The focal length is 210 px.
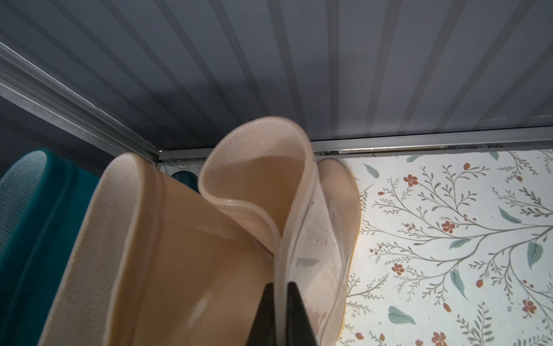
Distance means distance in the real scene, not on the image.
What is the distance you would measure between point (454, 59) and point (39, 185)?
387mm

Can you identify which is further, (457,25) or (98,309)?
(457,25)

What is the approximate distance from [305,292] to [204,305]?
0.075 meters

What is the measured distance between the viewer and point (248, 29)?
0.232m

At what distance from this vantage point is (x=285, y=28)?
0.227 metres

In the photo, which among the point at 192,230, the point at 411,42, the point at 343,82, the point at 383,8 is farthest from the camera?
the point at 343,82

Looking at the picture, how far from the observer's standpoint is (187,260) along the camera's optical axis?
0.131m

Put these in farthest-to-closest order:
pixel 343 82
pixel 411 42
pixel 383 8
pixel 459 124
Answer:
pixel 459 124, pixel 343 82, pixel 411 42, pixel 383 8

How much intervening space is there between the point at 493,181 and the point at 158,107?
53.2 cm

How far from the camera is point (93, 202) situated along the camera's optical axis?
0.118 metres

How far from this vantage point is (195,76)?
29.8 cm

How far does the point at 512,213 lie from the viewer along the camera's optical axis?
27.9cm

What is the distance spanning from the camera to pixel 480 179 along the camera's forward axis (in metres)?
0.302

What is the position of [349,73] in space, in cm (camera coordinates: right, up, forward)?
(9.4, 12.0, 27.1)

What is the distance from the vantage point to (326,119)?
359mm

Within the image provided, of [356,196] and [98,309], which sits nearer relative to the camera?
[98,309]

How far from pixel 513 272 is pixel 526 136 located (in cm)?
19.5

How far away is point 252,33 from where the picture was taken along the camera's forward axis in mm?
236

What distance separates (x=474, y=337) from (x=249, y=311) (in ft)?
0.899

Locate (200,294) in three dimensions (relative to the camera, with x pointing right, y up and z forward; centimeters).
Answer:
(-4.9, -7.4, 13.8)

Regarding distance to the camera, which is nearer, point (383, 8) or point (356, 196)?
point (383, 8)

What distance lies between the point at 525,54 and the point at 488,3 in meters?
0.093

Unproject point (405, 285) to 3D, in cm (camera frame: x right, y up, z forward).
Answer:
(17.3, -14.1, 28.3)
